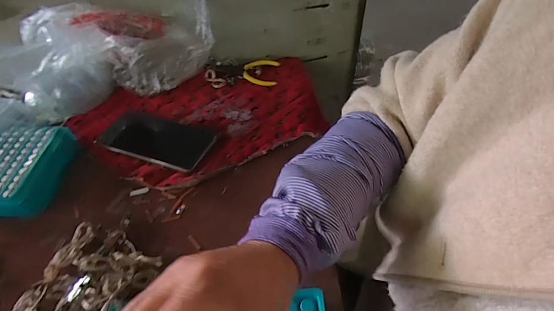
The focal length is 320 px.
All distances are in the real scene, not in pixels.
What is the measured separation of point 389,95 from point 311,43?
0.315 m

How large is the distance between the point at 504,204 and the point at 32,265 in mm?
472

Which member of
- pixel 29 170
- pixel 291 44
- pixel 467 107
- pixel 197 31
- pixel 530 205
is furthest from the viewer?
pixel 291 44

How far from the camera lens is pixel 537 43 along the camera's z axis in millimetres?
194

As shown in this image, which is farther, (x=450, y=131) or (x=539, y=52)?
(x=450, y=131)

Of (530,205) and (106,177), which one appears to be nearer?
(530,205)

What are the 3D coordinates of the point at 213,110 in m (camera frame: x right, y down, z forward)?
(-0.102, -0.072, 0.511)

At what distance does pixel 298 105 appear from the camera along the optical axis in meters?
0.500

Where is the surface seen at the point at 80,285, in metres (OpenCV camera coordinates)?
(-0.193, 0.128, 0.311)

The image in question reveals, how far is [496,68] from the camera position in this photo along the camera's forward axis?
21.5 cm

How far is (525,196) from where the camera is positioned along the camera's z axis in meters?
0.196

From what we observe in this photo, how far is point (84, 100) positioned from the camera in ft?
1.726

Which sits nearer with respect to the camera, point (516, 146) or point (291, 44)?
point (516, 146)

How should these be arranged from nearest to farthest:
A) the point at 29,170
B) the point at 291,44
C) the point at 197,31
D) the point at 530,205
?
the point at 530,205
the point at 29,170
the point at 197,31
the point at 291,44

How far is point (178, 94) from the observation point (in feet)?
1.736

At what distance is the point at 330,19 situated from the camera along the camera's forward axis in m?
0.575

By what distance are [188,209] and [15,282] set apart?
0.202 metres

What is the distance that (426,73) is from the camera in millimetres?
294

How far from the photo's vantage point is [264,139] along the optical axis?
462 millimetres

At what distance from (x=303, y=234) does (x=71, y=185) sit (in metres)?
0.348

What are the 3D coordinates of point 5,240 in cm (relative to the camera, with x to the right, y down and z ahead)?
(-32.6, 10.3, 38.0)

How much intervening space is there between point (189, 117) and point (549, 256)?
1.491 ft

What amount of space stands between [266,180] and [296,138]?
0.079 meters
